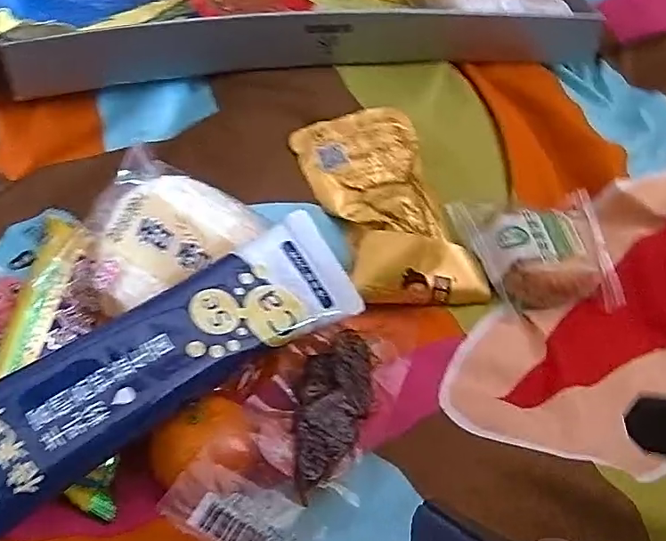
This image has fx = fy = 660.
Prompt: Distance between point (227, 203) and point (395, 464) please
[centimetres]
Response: 11.8 cm.

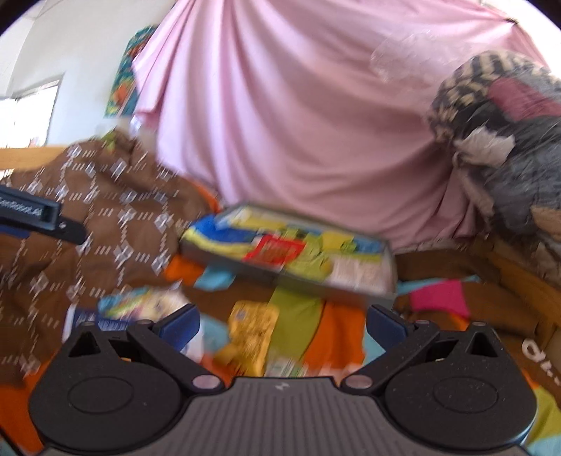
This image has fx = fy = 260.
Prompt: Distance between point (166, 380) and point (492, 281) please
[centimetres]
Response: 50.0 cm.

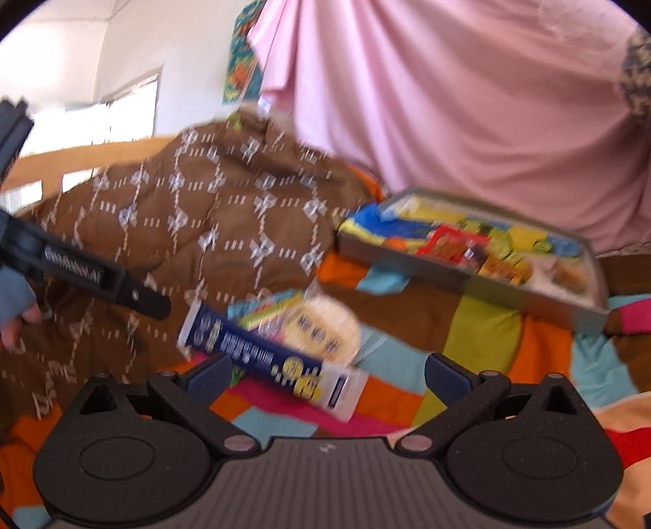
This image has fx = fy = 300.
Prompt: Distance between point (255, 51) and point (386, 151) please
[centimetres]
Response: 41.4 cm.

